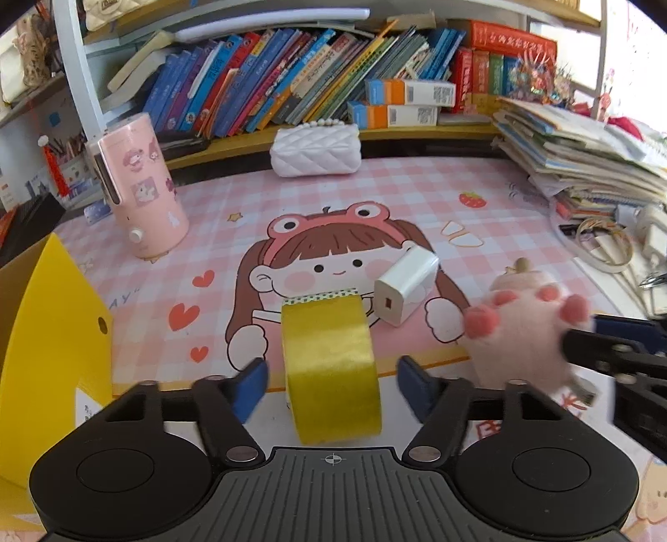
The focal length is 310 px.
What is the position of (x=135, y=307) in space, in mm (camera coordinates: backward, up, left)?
(-278, -20, 209)

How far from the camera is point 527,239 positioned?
305 millimetres

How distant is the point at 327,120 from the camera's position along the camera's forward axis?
0.47 meters

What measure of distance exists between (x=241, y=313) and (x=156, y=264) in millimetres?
149

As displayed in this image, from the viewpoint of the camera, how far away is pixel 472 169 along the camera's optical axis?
0.42 meters

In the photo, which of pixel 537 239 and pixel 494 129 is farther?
pixel 494 129

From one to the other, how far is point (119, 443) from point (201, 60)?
564 millimetres

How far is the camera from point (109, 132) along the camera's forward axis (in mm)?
224

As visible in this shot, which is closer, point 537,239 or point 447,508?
point 447,508

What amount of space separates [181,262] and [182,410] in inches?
10.92

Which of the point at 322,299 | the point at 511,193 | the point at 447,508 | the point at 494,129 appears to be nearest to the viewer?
the point at 447,508

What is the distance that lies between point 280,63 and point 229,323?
0.42m

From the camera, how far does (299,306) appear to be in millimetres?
160

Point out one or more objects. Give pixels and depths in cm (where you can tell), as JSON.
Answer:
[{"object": "pink cylinder humidifier", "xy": [140, 188], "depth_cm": 27.3}, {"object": "white quilted purse", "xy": [315, 152], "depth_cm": 38.2}, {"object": "yellow tape roll", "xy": [332, 367], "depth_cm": 13.8}, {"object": "white charger block", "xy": [404, 290], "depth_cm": 21.2}, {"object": "yellow cardboard box", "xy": [50, 355]}]

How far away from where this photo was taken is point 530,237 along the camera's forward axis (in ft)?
1.01

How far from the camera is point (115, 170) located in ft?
0.80

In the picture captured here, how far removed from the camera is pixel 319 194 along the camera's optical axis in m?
0.39

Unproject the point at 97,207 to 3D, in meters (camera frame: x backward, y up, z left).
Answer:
(-0.415, 0.142, 0.417)
